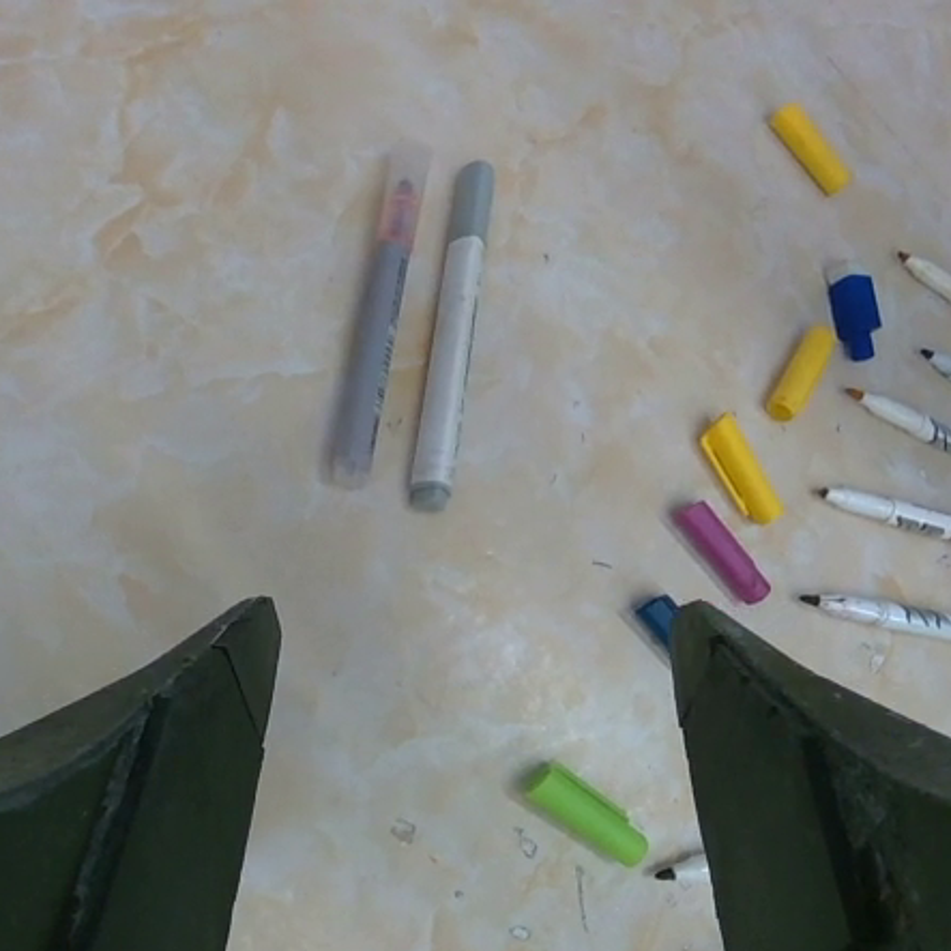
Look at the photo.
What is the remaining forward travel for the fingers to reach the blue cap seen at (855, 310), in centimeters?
19.7 cm

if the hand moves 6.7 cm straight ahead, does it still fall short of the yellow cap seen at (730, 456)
Yes

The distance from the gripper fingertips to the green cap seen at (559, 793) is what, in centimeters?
12.0 cm

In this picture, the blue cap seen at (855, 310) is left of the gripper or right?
Right

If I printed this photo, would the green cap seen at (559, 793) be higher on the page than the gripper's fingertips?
No

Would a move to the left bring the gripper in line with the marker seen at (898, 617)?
No

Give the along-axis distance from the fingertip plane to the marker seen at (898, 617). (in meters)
0.091 m

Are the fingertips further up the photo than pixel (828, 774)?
Yes

